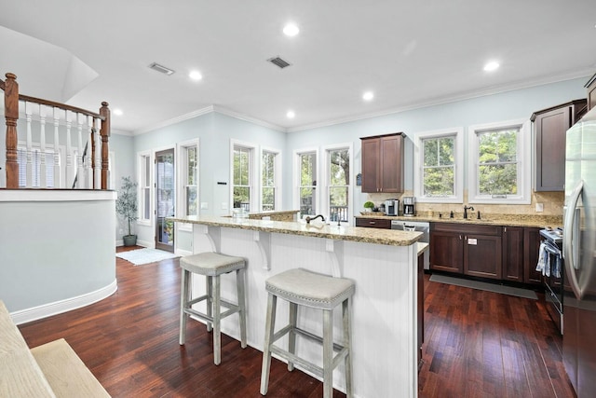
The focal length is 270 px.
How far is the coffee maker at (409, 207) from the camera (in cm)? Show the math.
Endpoints: (409, 196), (409, 216)
Physical size ~ 35.9 cm
Apparent size = 216 - 196 = 20 px
Distance = focal length * physical size / apparent size = 270 * 35.9 / 20 = 484.6 cm
